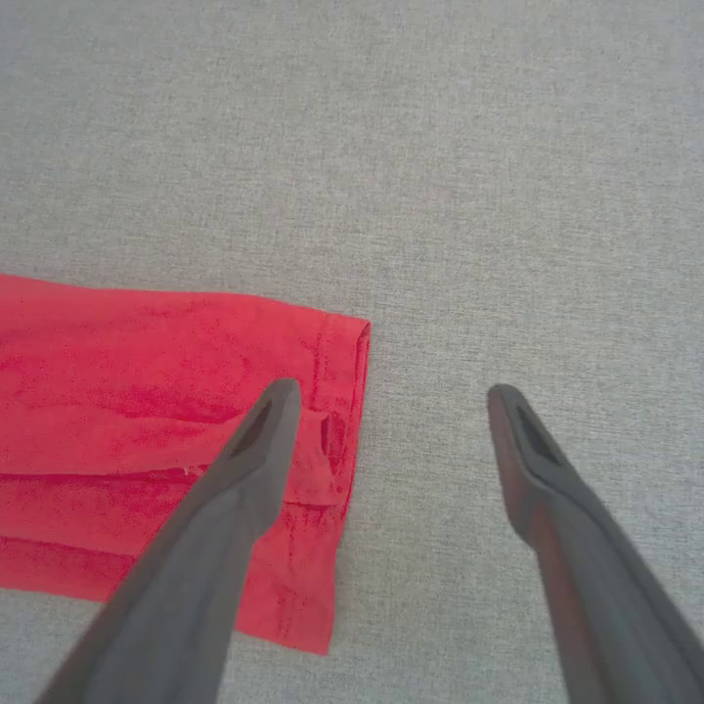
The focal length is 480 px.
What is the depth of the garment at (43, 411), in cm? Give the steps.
True size ≈ 13.1 cm
Endpoints: (19, 587), (62, 284)
Apparent size = √((62 - 19)² + (587 - 284)²) = 306 px
Depth = focal length · true size / apparent size = 480 · 13.1 / 306 = 20.5 cm
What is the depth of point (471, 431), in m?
0.204
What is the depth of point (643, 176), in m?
0.234
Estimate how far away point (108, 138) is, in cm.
24.9
